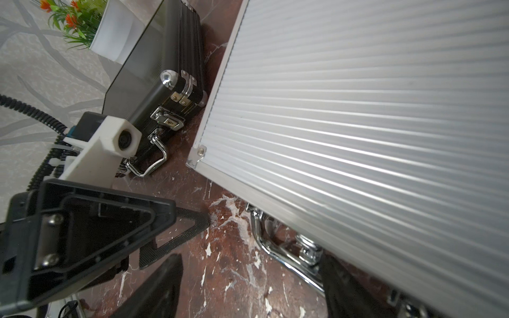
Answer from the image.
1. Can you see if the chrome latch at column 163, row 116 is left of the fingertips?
yes
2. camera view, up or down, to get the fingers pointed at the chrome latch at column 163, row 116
up
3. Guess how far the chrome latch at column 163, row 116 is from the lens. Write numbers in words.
two hundred forty-eight millimetres
